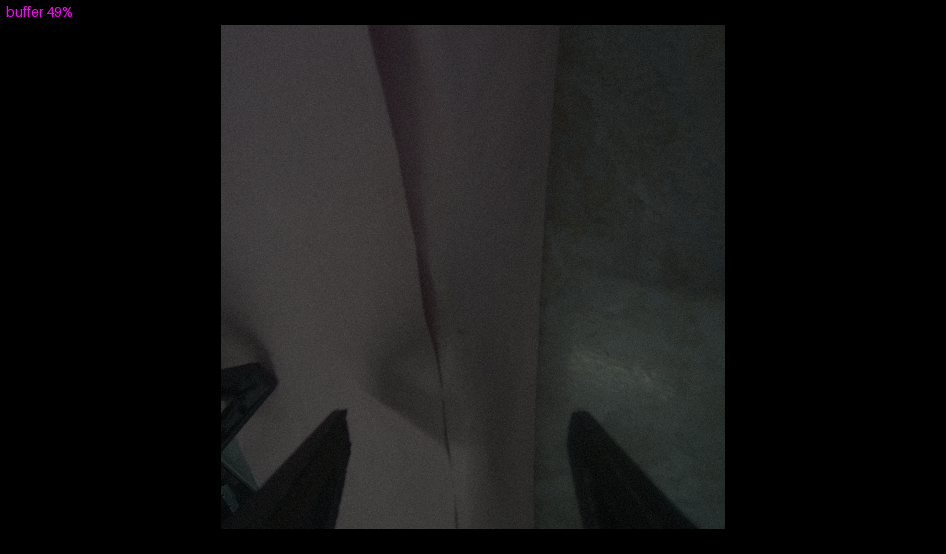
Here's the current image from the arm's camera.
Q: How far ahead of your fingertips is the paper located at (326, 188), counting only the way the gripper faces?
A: 2.9cm
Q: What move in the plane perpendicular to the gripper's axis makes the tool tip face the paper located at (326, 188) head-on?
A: left by 3.8cm and up by 6.1cm
